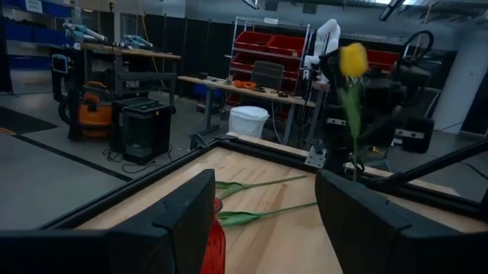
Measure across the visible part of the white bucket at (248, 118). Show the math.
True span ≈ 35.4 cm
Edge pixels: (229, 116), (264, 124)
Span in the image = √((264 - 229)² + (124 - 116)²) = 36 px
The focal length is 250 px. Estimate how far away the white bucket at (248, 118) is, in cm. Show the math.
Distance = focal length × true span / span in the image = 250 × 35.4 / 36 = 245.8 cm
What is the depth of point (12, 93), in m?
3.665
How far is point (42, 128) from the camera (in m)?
2.792
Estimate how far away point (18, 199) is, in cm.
162.7
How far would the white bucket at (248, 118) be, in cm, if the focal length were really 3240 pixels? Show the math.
Distance = focal length × true span / span in the image = 3240 × 35.4 / 36 = 3186.0 cm
